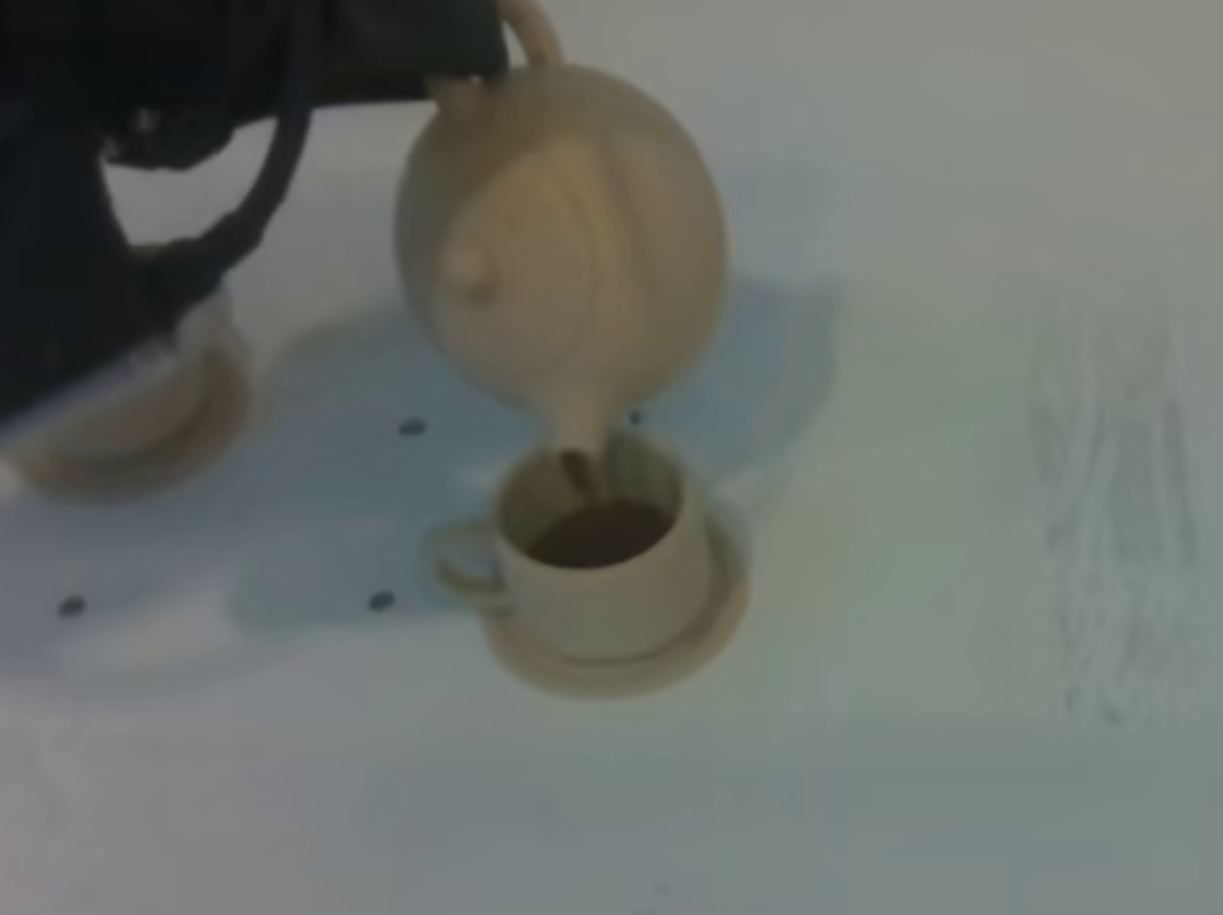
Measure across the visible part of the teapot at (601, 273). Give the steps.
True span ≈ 7.9 cm
Endpoints: (432, 124), (697, 357)
Apparent span = √((697 - 432)² + (357 - 124)²) = 353 px
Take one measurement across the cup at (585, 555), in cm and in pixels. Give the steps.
True span ≈ 6.5 cm
Endpoints: (512, 468), (668, 655)
Apparent span = √((668 - 512)² + (655 - 468)²) = 244 px
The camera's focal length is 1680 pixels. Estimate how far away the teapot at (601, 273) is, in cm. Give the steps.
Depth = focal length × true span / apparent span = 1680 × 7.9 / 353 = 37.6 cm
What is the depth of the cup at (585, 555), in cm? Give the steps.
Depth = focal length × true span / apparent span = 1680 × 6.5 / 244 = 44.8 cm
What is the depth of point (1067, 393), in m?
0.519
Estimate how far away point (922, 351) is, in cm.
53.6
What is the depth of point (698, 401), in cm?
52.8
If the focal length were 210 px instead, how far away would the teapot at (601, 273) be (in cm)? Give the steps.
Depth = focal length × true span / apparent span = 210 × 7.9 / 353 = 4.7 cm
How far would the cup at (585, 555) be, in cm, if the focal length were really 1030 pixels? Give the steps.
Depth = focal length × true span / apparent span = 1030 × 6.5 / 244 = 27.4 cm
